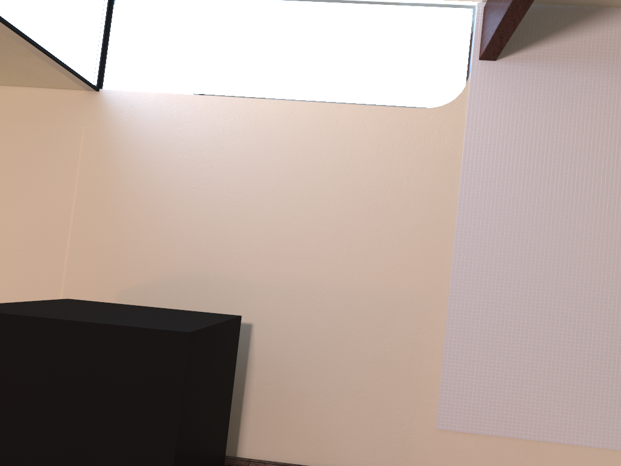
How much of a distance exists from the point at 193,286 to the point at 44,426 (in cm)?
121

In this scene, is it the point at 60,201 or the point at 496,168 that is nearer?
the point at 496,168

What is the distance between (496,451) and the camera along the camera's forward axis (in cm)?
275

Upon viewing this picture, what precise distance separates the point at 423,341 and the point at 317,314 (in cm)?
57

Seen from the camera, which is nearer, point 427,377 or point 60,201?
point 427,377

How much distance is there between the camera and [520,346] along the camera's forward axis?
2741 millimetres

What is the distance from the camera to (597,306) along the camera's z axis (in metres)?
2.71

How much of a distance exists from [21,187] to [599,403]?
3.29 meters

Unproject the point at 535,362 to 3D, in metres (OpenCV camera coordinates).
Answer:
(1.15, 0.55, 2.73)

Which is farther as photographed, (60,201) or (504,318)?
(60,201)

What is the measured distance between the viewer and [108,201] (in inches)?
117

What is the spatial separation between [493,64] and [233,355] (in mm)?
2019

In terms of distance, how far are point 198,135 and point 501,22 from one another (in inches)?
63.9

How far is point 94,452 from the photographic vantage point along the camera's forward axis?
1779 mm

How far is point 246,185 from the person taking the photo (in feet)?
9.55

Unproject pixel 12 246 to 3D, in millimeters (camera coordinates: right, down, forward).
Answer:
(-1665, -44, 3001)

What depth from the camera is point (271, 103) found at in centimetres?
294

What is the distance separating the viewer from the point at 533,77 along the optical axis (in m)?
2.83

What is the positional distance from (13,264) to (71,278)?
35 cm

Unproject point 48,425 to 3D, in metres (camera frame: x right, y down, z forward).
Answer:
(-0.87, 0.57, 1.79)

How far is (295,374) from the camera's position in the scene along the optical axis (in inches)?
112
